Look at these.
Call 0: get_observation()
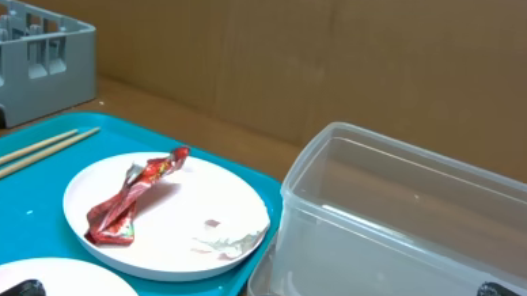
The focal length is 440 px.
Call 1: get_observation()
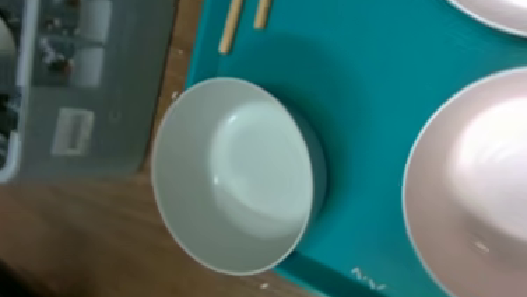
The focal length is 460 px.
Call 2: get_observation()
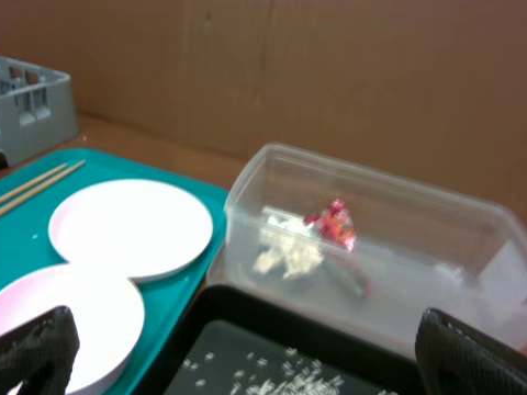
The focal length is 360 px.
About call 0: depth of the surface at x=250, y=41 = 25 inches
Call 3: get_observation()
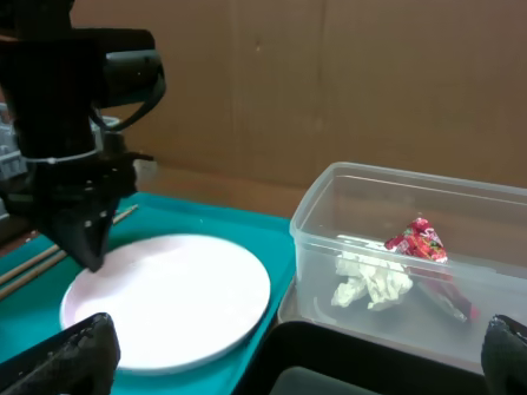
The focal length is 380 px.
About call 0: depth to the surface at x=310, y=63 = 24 inches
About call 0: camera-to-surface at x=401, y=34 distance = 22 inches
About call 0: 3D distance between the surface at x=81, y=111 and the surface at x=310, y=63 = 12 inches
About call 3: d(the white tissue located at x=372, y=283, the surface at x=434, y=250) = 5 inches
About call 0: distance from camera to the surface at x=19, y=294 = 3 inches
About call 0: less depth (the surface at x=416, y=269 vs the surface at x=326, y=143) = the surface at x=416, y=269
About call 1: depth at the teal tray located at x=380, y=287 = 11 inches
